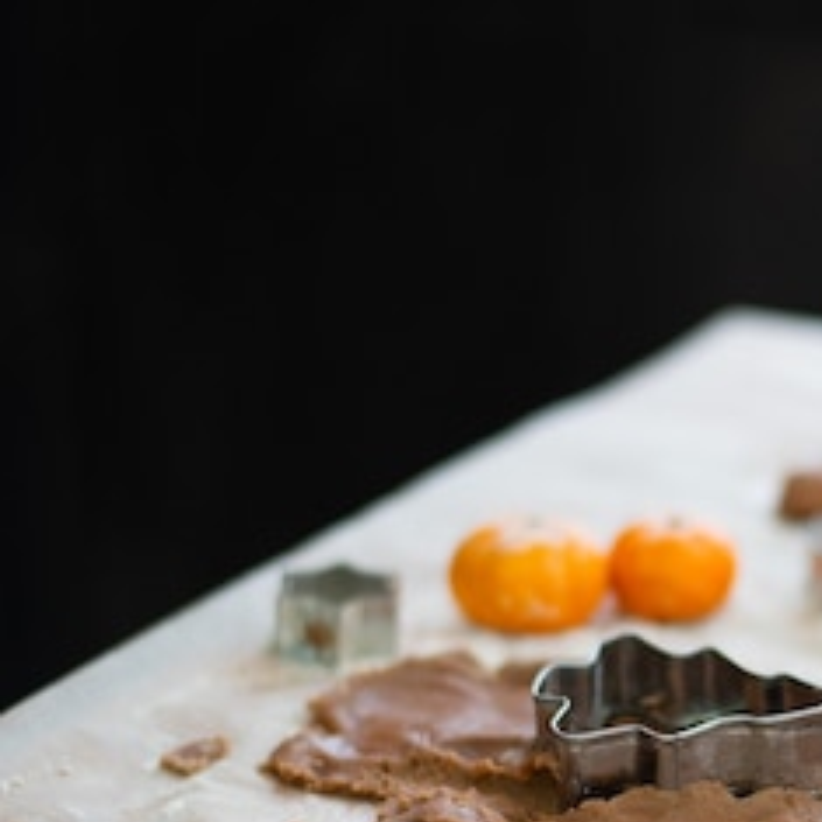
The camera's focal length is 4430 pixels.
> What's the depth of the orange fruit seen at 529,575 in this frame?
Around 4.6 feet.
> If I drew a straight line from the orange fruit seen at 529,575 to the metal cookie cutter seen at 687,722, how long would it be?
Around 0.4 feet.
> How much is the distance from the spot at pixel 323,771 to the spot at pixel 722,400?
Around 1.4 feet.
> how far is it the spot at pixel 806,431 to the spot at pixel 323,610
Around 1.0 feet.
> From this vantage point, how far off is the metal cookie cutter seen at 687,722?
Around 4.3 feet.
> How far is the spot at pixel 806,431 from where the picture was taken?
Around 5.3 feet.
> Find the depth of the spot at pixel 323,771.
Around 4.2 feet.
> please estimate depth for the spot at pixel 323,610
Around 4.5 feet.
